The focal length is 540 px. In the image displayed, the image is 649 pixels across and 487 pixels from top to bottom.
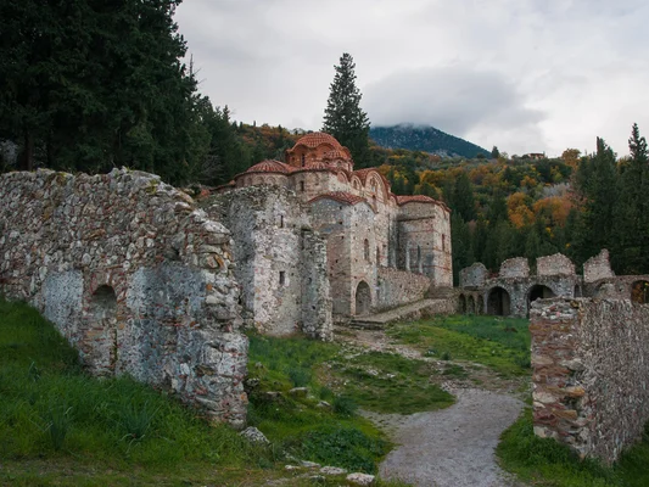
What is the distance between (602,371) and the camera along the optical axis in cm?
873

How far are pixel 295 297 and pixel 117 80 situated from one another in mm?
8792

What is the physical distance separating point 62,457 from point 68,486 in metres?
0.77

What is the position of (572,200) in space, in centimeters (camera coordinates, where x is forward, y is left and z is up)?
(6933, -3197, 556)

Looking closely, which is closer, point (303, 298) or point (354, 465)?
point (354, 465)

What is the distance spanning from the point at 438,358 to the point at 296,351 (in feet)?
14.4

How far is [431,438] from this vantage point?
29.3 feet

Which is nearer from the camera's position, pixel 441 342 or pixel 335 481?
pixel 335 481

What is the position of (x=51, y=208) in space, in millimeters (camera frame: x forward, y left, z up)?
(9367, 4644, 591)

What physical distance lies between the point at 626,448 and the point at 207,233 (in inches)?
339

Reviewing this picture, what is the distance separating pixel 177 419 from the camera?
6189 mm

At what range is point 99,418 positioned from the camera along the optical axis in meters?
5.70

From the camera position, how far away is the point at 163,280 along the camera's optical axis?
743cm

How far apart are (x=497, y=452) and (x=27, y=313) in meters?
7.84

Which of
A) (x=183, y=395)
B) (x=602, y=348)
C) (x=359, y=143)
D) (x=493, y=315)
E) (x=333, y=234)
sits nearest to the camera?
(x=183, y=395)

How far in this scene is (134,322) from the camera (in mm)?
7672

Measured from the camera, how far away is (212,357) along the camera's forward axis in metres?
6.69

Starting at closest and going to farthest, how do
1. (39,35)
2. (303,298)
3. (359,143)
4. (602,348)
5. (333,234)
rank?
(602,348)
(39,35)
(303,298)
(333,234)
(359,143)

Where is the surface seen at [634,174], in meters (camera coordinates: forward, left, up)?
(36.43, -21.05, 4.66)

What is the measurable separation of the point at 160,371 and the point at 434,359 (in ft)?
33.8

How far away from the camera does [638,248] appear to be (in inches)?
1360

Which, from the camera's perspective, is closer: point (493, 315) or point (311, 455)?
point (311, 455)

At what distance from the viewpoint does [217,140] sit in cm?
4272
